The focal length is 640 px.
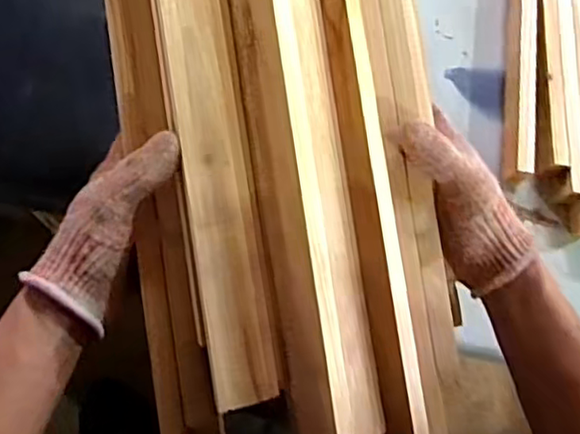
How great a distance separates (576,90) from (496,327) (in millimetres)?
296

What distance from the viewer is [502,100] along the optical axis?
2.231 feet

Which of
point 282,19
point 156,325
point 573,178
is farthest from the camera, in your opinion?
point 573,178

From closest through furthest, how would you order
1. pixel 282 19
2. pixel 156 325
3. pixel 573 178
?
pixel 282 19 → pixel 156 325 → pixel 573 178

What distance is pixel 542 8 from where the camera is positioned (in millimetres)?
671

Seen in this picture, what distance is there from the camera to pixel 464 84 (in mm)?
679

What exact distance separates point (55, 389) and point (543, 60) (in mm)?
552

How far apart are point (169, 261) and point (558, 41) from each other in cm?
48.3

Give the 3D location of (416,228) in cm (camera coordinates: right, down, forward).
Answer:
(8.9, 0.7, 45.6)

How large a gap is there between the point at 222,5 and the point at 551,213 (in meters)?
0.413

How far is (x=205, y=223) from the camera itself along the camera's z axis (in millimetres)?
402

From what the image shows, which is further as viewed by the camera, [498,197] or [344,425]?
[498,197]

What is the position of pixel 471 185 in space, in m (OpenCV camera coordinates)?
(0.124, -0.023, 0.441)

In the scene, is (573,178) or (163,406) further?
(573,178)

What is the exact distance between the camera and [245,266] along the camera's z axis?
41.2 centimetres

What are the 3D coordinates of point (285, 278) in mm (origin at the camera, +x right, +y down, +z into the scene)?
(-3, 38, 415)

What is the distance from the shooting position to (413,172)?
451 millimetres

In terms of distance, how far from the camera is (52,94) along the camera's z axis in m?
0.695

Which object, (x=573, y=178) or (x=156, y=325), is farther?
(x=573, y=178)

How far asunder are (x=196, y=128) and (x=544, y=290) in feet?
0.882

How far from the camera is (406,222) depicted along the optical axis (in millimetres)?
455

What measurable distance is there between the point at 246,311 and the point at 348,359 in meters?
0.072

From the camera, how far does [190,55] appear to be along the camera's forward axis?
0.399 m
